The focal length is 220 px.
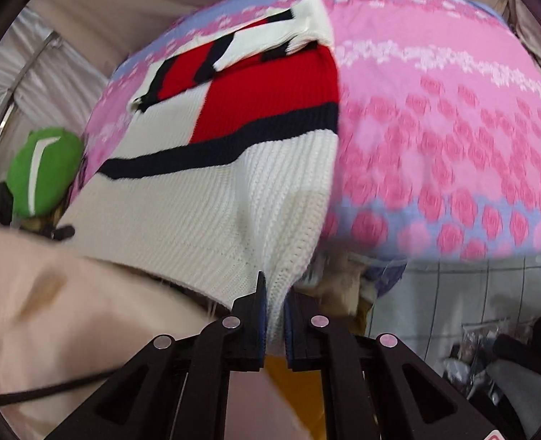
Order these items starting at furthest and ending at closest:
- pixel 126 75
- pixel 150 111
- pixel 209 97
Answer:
pixel 126 75
pixel 150 111
pixel 209 97

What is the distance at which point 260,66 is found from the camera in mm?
267

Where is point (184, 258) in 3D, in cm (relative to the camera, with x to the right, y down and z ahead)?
(-7.3, 3.2, 17.7)

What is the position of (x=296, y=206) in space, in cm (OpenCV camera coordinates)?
(1.7, -0.9, 14.1)

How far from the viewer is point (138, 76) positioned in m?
0.496

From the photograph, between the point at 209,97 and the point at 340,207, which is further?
the point at 209,97

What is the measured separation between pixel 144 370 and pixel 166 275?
12.7cm

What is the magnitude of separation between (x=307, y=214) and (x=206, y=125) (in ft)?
0.661

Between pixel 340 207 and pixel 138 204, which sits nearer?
pixel 340 207

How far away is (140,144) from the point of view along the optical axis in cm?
30.7

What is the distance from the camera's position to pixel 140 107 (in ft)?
1.199

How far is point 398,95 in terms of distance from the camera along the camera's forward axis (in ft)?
0.681

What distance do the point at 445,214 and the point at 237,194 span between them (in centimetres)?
18.9

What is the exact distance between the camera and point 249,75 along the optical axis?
266 millimetres

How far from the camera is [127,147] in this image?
1.033 ft

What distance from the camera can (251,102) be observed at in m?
0.238

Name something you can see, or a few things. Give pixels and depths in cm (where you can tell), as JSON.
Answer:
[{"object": "small white knit sweater", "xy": [216, 198], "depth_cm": 19.7}, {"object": "pink rose-patterned quilt", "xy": [453, 126]}, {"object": "green cushion", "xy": [40, 169]}]

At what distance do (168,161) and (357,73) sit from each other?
0.902 feet
